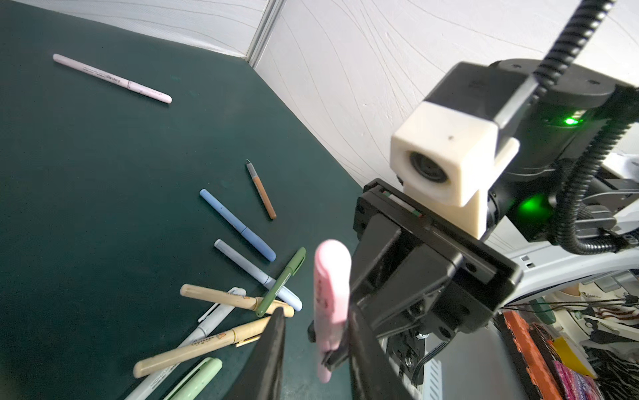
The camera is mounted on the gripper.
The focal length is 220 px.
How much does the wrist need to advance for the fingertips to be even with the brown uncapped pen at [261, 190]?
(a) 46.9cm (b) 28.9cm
b
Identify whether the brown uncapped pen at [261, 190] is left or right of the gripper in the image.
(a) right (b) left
b
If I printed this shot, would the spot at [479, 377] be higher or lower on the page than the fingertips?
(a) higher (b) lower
b
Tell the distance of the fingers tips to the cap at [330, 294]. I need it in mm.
23mm.
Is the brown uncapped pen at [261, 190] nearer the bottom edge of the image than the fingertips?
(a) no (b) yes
a
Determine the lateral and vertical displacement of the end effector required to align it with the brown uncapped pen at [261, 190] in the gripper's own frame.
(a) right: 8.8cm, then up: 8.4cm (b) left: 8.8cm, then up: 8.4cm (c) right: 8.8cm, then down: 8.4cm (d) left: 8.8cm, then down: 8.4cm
d
